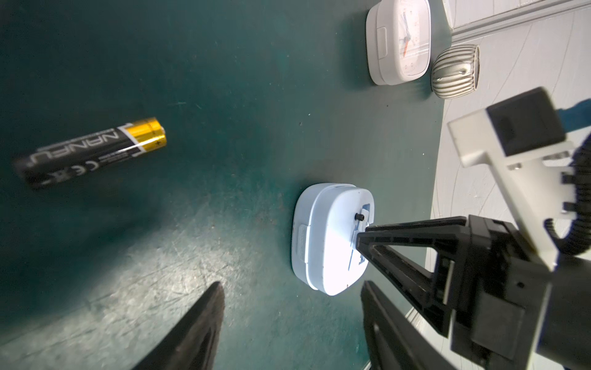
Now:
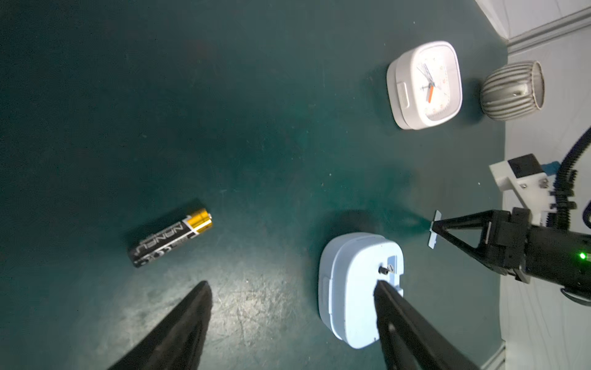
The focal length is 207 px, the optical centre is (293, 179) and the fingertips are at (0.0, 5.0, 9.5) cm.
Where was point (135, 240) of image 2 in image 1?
[27, 146]
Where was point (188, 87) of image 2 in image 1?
out of view
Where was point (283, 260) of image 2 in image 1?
[255, 205]
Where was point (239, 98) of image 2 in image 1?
out of view
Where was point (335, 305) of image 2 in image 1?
[312, 253]
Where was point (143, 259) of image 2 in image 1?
[47, 176]
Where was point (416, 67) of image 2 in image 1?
[397, 14]
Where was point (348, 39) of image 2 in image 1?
out of view
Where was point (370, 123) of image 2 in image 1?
[346, 71]
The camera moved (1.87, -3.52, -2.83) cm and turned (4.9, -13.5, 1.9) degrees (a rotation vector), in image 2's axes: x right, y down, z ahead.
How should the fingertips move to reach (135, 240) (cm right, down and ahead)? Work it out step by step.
Same point in image 1: (27, 146)
Lens distortion: small, but non-square pixels can throw off triangulation
Depth by eye ≈ 12.9 cm
Right of the camera ≈ -9.9 cm
Down from the camera ≈ 3.6 cm
Offset = (right, down, depth) − fingertips = (-9.9, 3.6, 12.9) − (0.0, 5.0, 9.5) = (-9.9, -1.4, 3.4) cm
Between the fingers? no
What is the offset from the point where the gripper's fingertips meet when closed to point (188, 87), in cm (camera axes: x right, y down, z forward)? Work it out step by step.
Same point in image 1: out of view, so can't triangulate
Depth by eye ≈ 14.4 cm
Right of the camera ≈ -7.3 cm
Down from the camera ≈ -6.0 cm
Offset = (right, down, depth) − fingertips = (-7.3, -6.0, 14.4) − (0.0, 5.0, 9.5) = (-7.3, -11.0, 4.9) cm
Between the fingers? no
